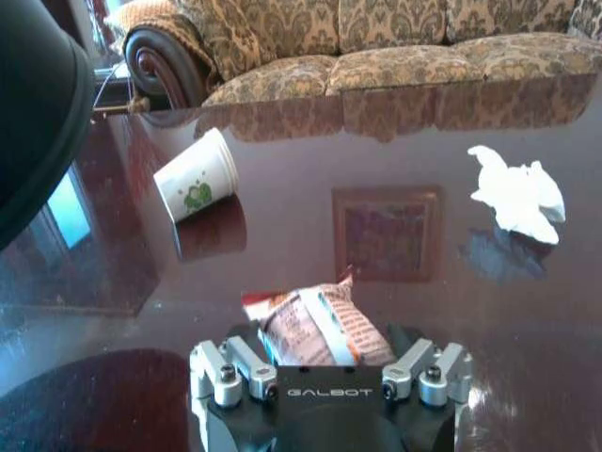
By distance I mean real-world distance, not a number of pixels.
the spot at pixel x=379, y=133 to the spot at pixel x=155, y=32 dist: 43 inches
the crumpled red-and-white wrapper near x=315, y=325 camera range: 8 inches
the paper cup near x=196, y=177 depth from viewpoint: 16 inches
farther from lens, the spot at pixel x=135, y=199 or the spot at pixel x=133, y=102: the spot at pixel x=133, y=102
farther one between the spot at pixel x=118, y=385 and the spot at pixel x=340, y=304: the spot at pixel x=118, y=385
camera depth of the spot at pixel x=130, y=104: 55 inches
